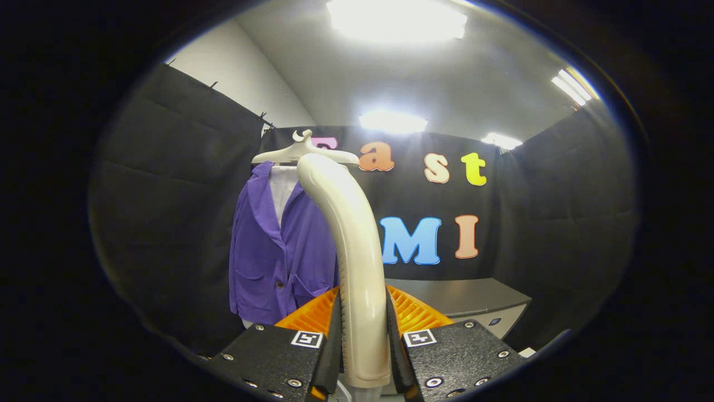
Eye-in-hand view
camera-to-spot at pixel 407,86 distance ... 1.95 meters.
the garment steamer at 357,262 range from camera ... 0.11 meters.
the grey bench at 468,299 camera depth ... 0.43 meters.
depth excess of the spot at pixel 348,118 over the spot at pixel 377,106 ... 0.48 meters.
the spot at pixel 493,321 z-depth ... 0.28 meters.
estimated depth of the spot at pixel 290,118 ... 2.29 meters.
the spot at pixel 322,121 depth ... 3.22 meters.
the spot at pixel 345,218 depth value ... 0.12 meters.
